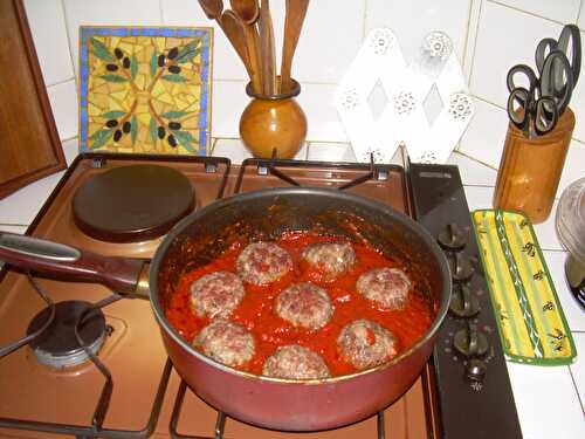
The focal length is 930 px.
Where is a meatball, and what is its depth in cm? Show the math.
Pixel: (295, 364)
Edges: (265, 363), (327, 367)
Span in the image = √((327 - 265)² + (367 - 363)²) = 62 px
Real span ≈ 6.2 cm
Distance from the camera = focal length · real span / span in the image = 930 · 6.2 / 62 = 93.0 cm
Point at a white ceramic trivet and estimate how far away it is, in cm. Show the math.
Pixel: (404, 98)
Edges: (335, 97), (472, 101)
Span in the image = √((472 - 335)² + (101 - 97)²) = 137 px
Real span ≈ 18.2 cm
Distance from the camera = focal length · real span / span in the image = 930 · 18.2 / 137 = 123.5 cm
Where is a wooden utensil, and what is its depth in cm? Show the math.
Pixel: (235, 35)
Edges: (226, 9), (250, 77)
Span in the image = √((250 - 226)² + (77 - 9)²) = 72 px
Real span ≈ 8.7 cm
Distance from the camera = focal length · real span / span in the image = 930 · 8.7 / 72 = 112.4 cm
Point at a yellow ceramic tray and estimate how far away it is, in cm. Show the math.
Pixel: (522, 290)
Edges: (493, 210), (549, 364)
Span in the image = √((549 - 493)² + (364 - 210)²) = 164 px
Real span ≈ 18.4 cm
Distance from the camera = focal length · real span / span in the image = 930 · 18.4 / 164 = 104.3 cm
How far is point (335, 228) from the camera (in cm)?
109.7
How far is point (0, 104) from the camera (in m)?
1.17
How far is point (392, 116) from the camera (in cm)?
124.6
